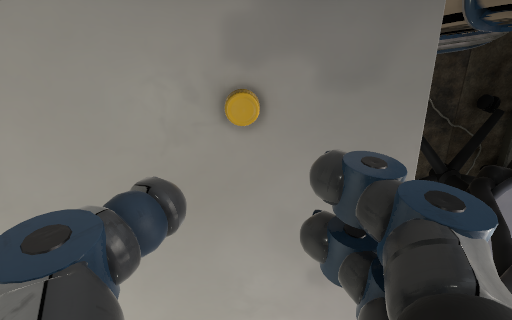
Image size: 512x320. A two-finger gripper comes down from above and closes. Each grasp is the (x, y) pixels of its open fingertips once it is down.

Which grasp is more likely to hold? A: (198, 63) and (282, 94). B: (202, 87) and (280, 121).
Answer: B

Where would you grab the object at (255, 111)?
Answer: [[213, 105], [271, 106]]

